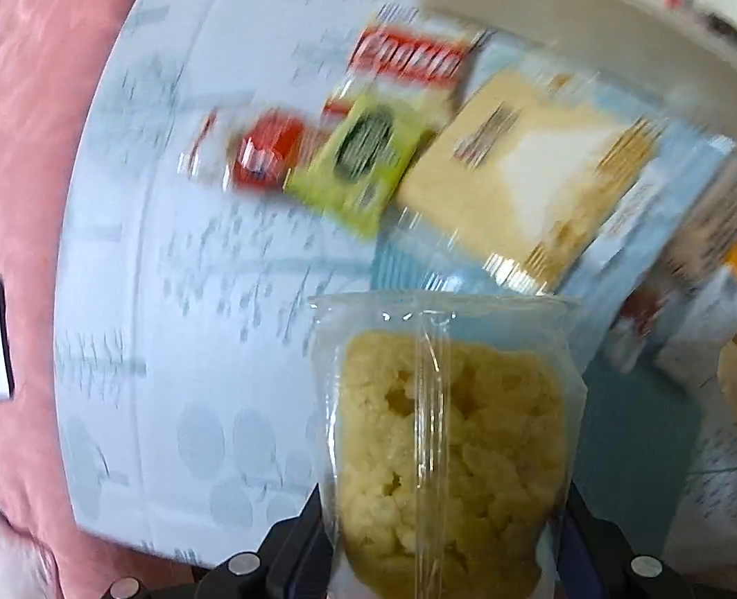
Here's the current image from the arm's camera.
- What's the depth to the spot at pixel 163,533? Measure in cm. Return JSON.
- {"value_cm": 23.6}
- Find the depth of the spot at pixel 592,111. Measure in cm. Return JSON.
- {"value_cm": 18.8}
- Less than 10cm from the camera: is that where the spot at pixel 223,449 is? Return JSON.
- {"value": false}
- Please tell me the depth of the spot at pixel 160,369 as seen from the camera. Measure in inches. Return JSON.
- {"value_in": 9.2}
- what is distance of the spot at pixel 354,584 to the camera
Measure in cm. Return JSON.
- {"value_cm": 8.5}
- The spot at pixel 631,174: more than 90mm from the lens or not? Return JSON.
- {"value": true}
